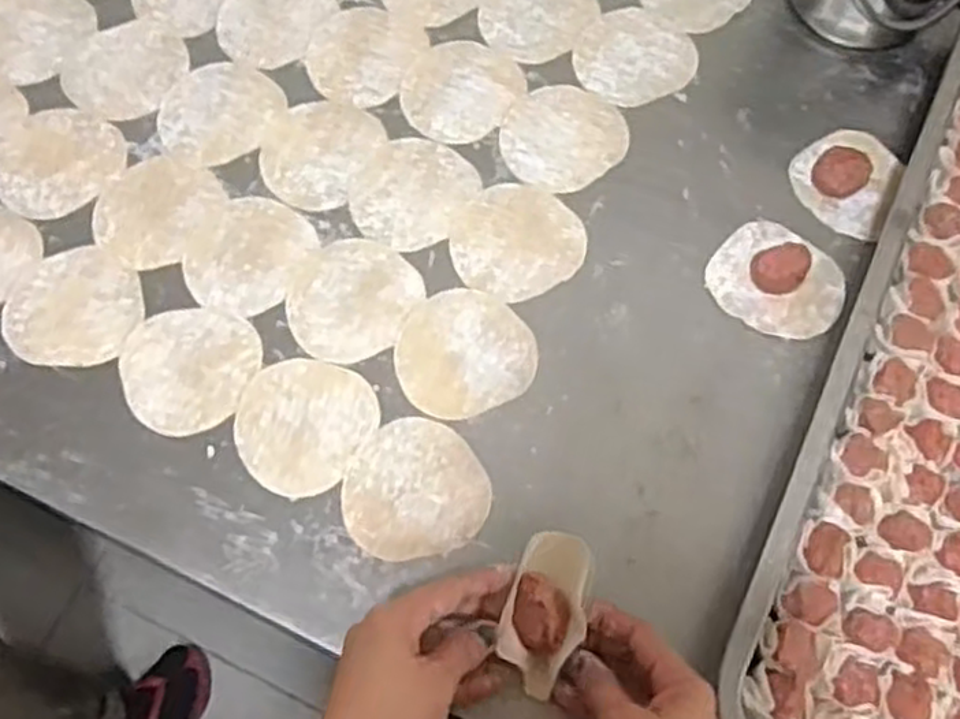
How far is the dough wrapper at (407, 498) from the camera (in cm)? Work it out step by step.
Opposite edges: (340, 490), (493, 490)
Actual size ≈ 9.0 cm
Apparent size = 493 - 340 = 153 px
Focal length ≈ 920 px
Depth = focal length · actual size / apparent size = 920 · 9.0 / 153 = 54.1 cm
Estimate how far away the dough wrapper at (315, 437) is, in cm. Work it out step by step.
Opposite edges: (233, 422), (380, 422)
Actual size ≈ 8.9 cm
Apparent size = 380 - 233 = 147 px
Depth = focal length · actual size / apparent size = 920 · 8.9 / 147 = 55.7 cm
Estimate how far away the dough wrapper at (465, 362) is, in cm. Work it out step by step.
Opposite edges: (393, 354), (538, 354)
Actual size ≈ 9.0 cm
Apparent size = 538 - 393 = 145 px
Depth = focal length · actual size / apparent size = 920 · 9.0 / 145 = 57.1 cm
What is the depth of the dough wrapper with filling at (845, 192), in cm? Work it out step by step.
Opposite edges: (790, 161), (891, 199)
Actual size ≈ 7.3 cm
Apparent size = √((891 - 790)² + (199 - 161)²) = 108 px
Depth = focal length · actual size / apparent size = 920 · 7.3 / 108 = 62.2 cm
